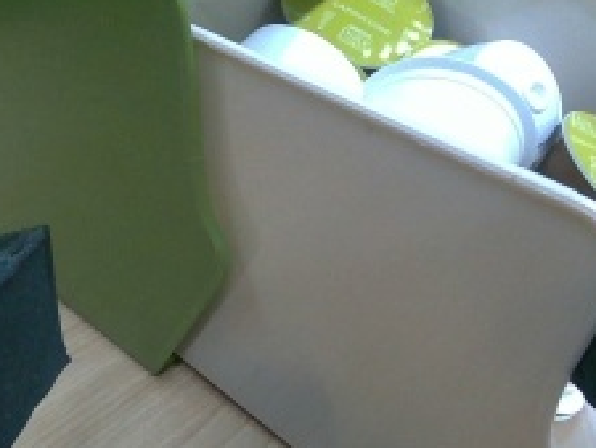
> The spot at (425, 59) or the spot at (255, 128): which one is nearer the camera?
the spot at (255, 128)
> I'd like to know which is nearer the camera: the spot at (25, 287) or the spot at (62, 287).
the spot at (25, 287)
> What's the z-distance of the spot at (578, 155) from the camera? I need it in mm. No need to be exact.
170 millimetres
> How far off is the spot at (327, 261) from whoever took this picture? I need it in mm. No need to be exact.
107 millimetres
> how about the spot at (427, 332), is it farther than 200 millimetres from the camera
(yes/no)
no
> Between the spot at (578, 155) and the spot at (327, 261), what's the distance? I need it in mm. No need to be exact.
101 millimetres
